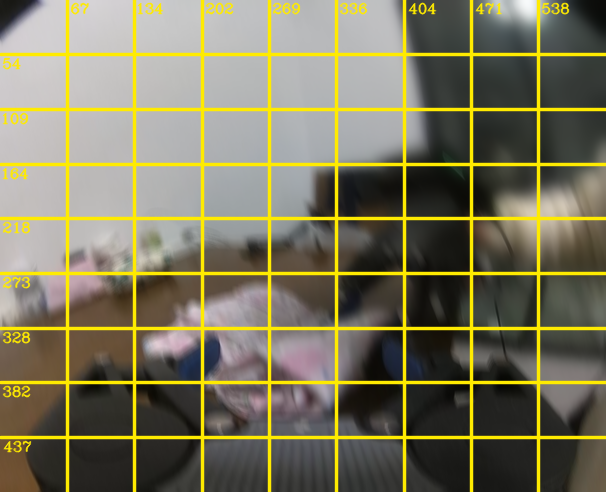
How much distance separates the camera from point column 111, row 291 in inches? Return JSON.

{"value_in": 19.9}

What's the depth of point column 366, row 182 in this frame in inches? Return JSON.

{"value_in": 36.4}

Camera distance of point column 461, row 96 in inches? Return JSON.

{"value_in": 40.3}

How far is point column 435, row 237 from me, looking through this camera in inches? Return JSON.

{"value_in": 8.9}

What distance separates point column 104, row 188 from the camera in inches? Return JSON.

{"value_in": 23.7}

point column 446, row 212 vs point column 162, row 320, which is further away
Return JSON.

{"value": "point column 162, row 320"}

